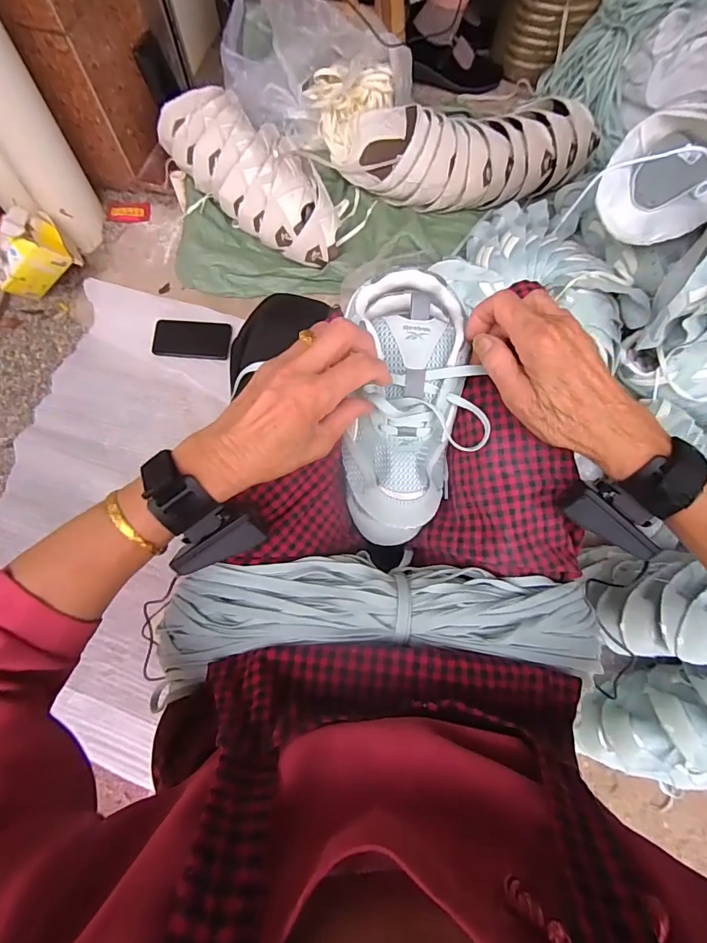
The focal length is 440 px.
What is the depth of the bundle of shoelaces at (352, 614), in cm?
36.2
